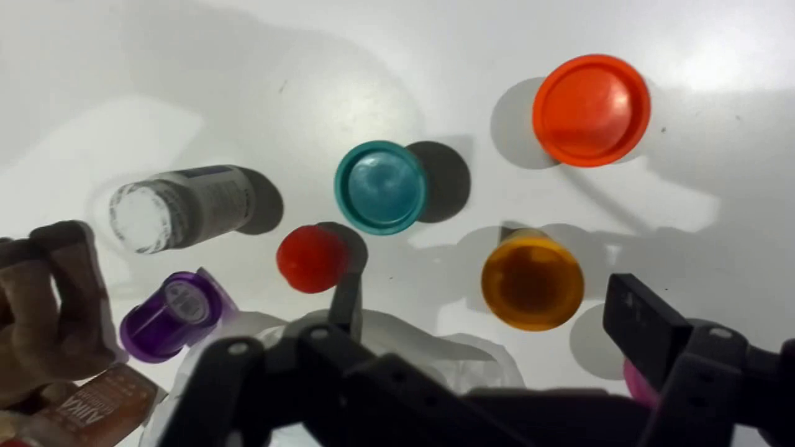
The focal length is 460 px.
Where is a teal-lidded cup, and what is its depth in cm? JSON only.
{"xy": [382, 177], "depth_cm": 24.1}
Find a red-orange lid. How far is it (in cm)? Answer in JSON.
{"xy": [592, 106], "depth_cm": 21.4}
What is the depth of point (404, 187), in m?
0.240
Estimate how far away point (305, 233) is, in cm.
28.3
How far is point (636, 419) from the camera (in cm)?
8.8
